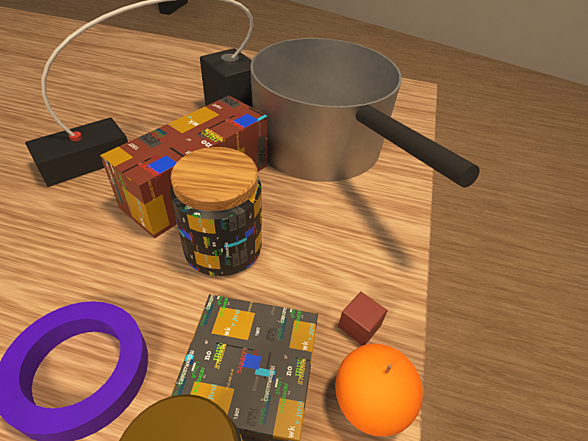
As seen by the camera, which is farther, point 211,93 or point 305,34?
point 305,34

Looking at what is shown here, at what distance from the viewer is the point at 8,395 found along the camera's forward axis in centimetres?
30.2

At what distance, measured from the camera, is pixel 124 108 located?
63.6cm

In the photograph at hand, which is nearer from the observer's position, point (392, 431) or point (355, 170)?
point (392, 431)

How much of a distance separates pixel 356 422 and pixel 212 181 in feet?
0.757

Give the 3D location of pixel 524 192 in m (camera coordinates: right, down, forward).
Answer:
(0.913, -0.112, 1.553)

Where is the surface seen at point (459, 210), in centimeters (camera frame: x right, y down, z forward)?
(61.6, -3.7, 145.7)

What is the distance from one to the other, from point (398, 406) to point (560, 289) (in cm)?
121.8

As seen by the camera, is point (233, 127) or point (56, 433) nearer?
point (56, 433)

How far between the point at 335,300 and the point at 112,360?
216mm

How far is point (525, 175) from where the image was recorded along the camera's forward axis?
1.630 m

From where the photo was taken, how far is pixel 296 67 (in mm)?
611

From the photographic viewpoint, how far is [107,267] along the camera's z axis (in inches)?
16.45

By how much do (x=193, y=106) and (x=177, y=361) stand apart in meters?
0.441

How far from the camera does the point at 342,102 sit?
2.129ft

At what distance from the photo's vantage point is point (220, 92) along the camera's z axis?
0.579m

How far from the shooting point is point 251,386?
12.56 inches
